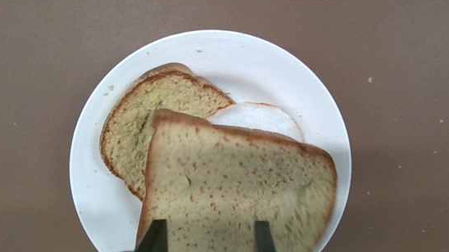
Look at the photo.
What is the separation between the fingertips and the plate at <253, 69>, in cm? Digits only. 14.2
